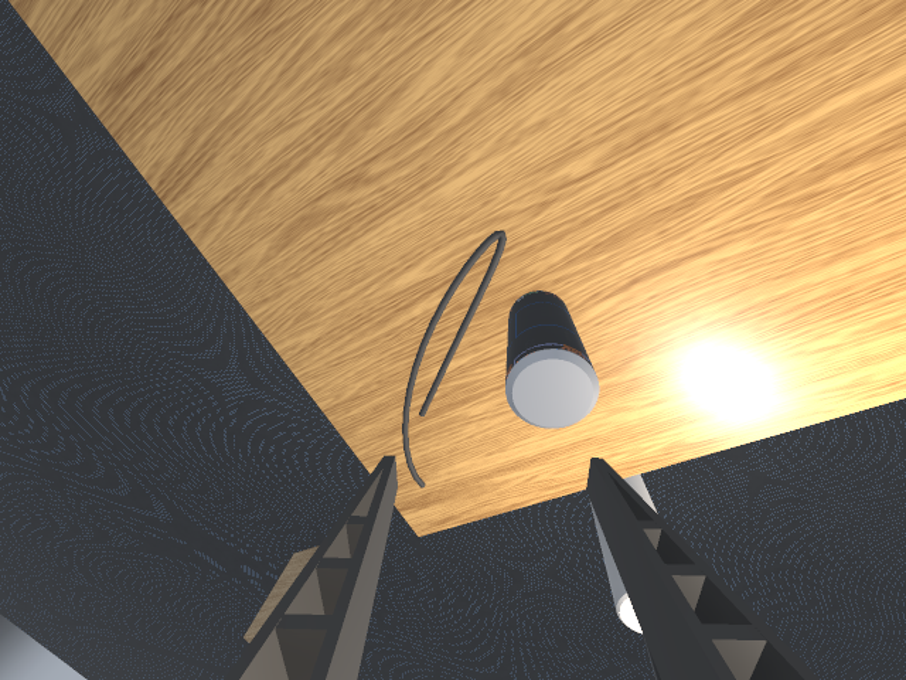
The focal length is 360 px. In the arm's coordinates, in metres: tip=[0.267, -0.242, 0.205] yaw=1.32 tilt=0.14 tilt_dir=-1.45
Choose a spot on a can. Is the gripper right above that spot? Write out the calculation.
Can: at (547, 364)
Going straight down, the gripper lands at: (506, 295)
Gap right in the picture ~ 0.025 m
Gap up in the picture ~ -0.001 m
Picture right, in the arm's axes = (cos(yaw), sin(yaw)) = (cos(1.32), sin(1.32)) = (0.248, 0.969)
Picture up, in the arm's axes = (-sin(yaw), cos(yaw)) = (-0.969, 0.248)
Move = gap right * picture right + gap up * picture up = 0.025 * (0.248, 0.969) + (-0.001) * (-0.969, 0.248) = (0.007, 0.024) m
Goal = tip + move = (0.267, -0.242) + (0.007, 0.024) = (0.274, -0.218) m
Length of the move = sqrt(0.007**2 + 0.024**2) = 0.025 m
Lined up (within 0.02 m)? 0.025 >= 0.02, so no
